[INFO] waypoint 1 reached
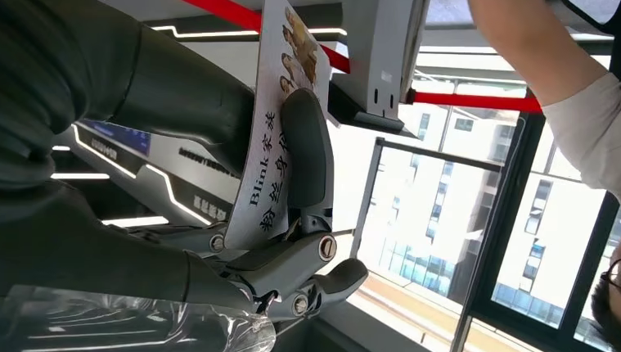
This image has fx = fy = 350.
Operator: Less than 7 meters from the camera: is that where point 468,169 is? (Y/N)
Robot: Y
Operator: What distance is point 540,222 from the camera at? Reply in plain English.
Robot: Relative to the camera, point 540,222 sits at a depth of 2.83 meters.
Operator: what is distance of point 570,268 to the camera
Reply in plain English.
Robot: The camera sees point 570,268 at a depth of 2.68 meters.
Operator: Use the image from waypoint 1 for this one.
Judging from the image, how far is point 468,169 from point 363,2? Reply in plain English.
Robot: In the real scene, point 468,169 and point 363,2 are separated by 2.46 meters, point to point.
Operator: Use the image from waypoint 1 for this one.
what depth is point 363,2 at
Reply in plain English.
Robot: Point 363,2 lies at roughly 1.14 meters from the camera.
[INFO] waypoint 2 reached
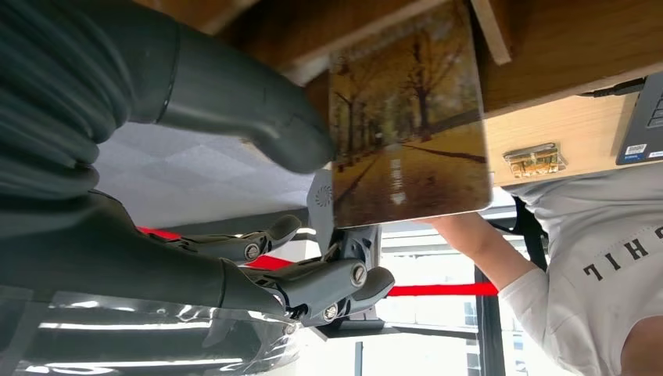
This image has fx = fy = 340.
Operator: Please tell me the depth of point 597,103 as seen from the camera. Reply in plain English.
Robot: Point 597,103 appears at a camera distance of 0.32 meters.
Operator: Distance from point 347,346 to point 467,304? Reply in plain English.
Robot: The segment joining point 467,304 and point 347,346 has a length of 1.27 meters.
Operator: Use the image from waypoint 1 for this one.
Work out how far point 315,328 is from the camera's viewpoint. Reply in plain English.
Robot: The camera's distance to point 315,328 comes out to 3.60 meters.
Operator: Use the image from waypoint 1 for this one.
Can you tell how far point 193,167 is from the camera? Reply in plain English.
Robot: Along the camera's viewing axis, point 193,167 is 3.82 meters out.
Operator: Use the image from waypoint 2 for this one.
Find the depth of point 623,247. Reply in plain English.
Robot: From where the picture was taken, point 623,247 is about 0.63 meters away.
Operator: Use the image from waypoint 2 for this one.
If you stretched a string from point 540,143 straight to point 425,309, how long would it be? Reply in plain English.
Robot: Point 540,143 and point 425,309 are 3.26 meters apart.
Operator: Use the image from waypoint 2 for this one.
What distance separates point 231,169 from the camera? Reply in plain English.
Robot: The scene depth at point 231,169 is 2.52 meters.
